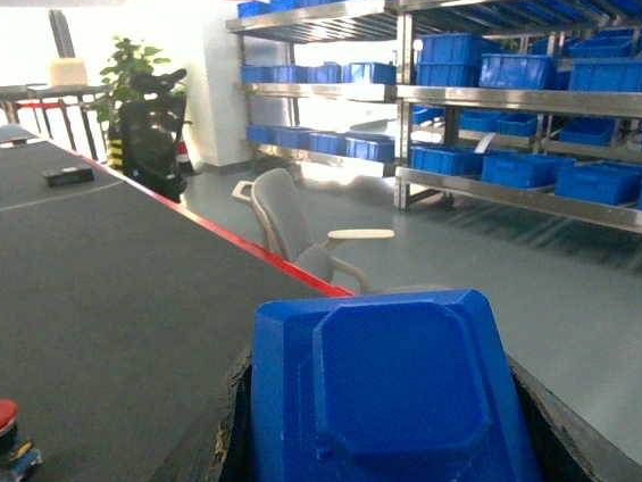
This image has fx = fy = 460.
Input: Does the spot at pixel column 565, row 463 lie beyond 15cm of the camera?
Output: no
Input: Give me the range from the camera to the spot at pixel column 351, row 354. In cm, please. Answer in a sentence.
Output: The distance from the camera to the spot at pixel column 351, row 354 is 7.1cm.
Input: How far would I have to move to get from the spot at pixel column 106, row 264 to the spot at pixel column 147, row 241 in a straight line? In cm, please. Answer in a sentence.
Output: The distance of the spot at pixel column 106, row 264 from the spot at pixel column 147, row 241 is about 11.6cm.
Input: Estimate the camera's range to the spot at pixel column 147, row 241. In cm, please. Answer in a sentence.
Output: The spot at pixel column 147, row 241 has a depth from the camera of 98.8cm.
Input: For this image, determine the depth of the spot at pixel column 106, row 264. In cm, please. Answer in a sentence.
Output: The camera sees the spot at pixel column 106, row 264 at a depth of 88.9cm.
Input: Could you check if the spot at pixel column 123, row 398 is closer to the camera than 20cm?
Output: no
